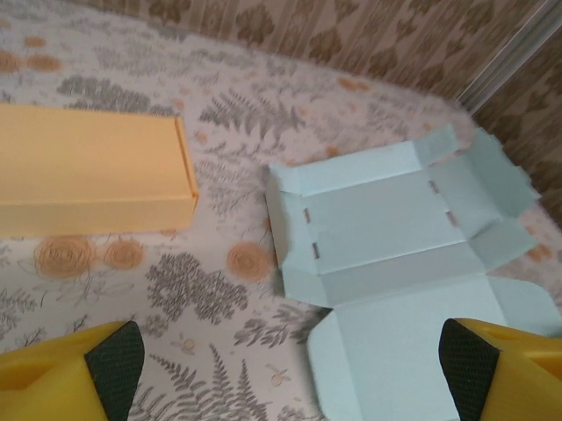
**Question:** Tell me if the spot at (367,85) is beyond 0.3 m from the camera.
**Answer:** Yes

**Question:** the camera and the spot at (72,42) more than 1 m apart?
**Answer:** No

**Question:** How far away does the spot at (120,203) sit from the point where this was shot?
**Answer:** Roughly 0.259 m

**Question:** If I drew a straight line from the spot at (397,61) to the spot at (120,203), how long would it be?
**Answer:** Roughly 0.648 m

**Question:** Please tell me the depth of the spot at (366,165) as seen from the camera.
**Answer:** Roughly 0.392 m

